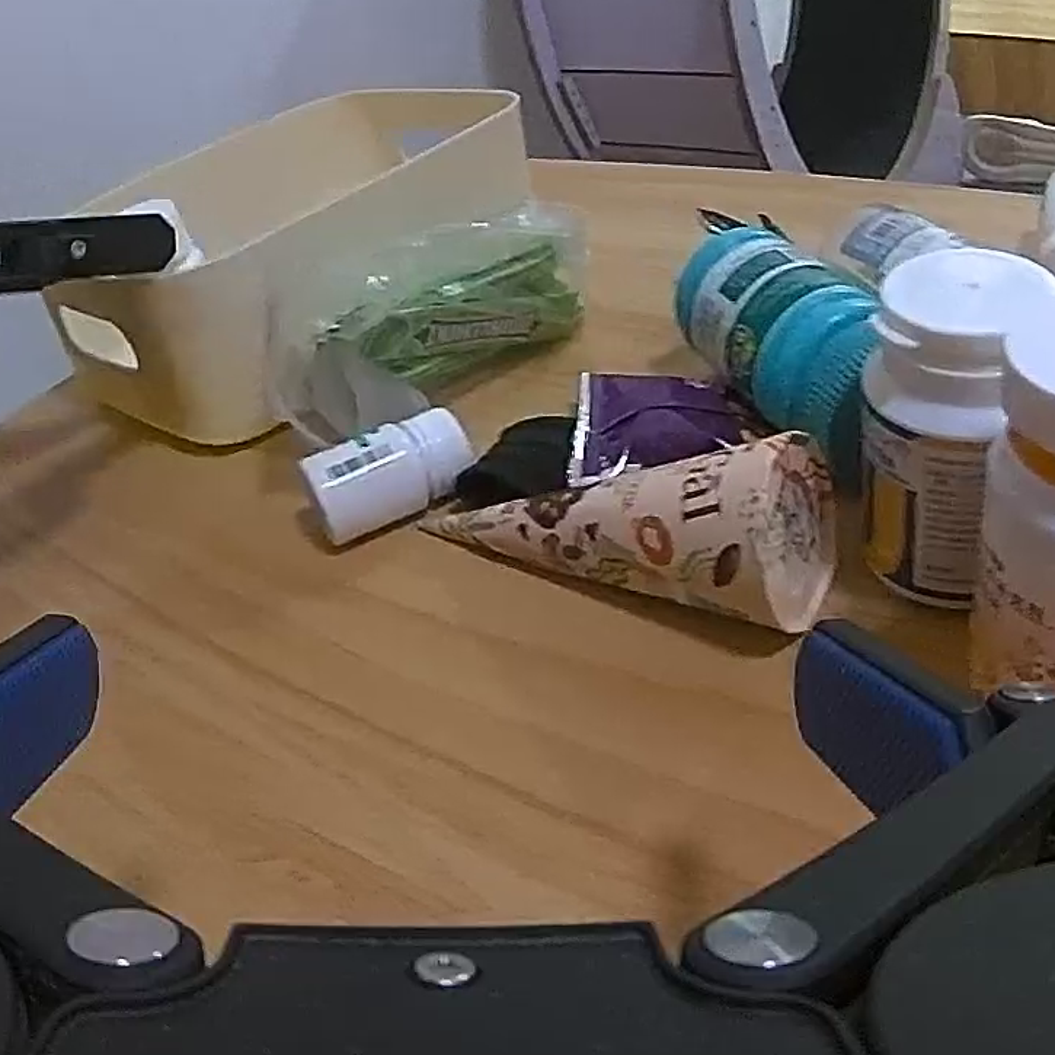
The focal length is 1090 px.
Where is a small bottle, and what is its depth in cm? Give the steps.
Location: (387, 472)
Endpoints: (315, 505), (470, 443)
Size in the image = √((470 - 315)² + (505 - 443)²) = 167 px
True size ≈ 4.8 cm
Depth = focal length · true size / size in the image = 1090 · 4.8 / 167 = 31.3 cm
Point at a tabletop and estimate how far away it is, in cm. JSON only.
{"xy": [416, 712], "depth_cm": 25.1}
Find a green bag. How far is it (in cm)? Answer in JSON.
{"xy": [460, 304], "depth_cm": 36.5}
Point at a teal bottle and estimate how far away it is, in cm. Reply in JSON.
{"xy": [780, 319], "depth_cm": 29.3}
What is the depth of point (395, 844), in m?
0.22
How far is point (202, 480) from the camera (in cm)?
36.5
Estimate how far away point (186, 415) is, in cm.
37.0
